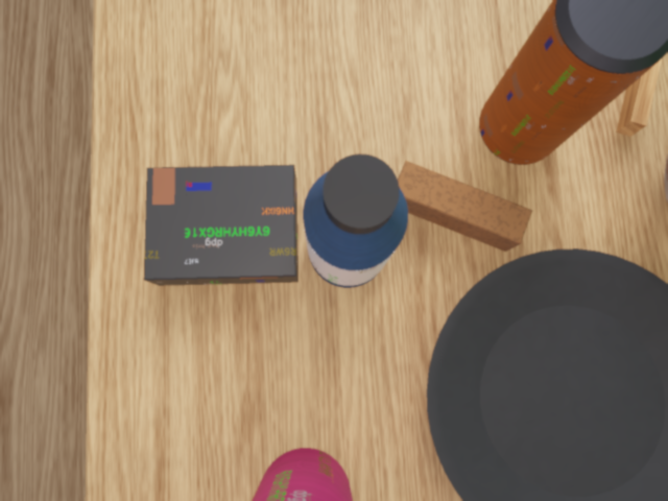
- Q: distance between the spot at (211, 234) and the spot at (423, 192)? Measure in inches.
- 4.9 in.
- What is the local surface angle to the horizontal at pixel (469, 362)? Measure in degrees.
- 18°.
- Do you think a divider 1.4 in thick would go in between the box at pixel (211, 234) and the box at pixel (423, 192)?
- Yes.
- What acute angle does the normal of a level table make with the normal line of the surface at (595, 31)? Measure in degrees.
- 0°.
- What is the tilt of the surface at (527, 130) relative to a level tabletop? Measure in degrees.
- 90°.
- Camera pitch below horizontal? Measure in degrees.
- 81°.
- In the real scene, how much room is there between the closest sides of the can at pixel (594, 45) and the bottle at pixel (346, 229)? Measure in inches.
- 3.4 in.
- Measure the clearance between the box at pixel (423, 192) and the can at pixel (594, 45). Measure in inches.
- 1.3 in.
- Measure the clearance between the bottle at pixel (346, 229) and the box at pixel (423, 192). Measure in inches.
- 0.5 in.
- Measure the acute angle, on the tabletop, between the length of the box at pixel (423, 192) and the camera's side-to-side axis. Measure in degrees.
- 22°.
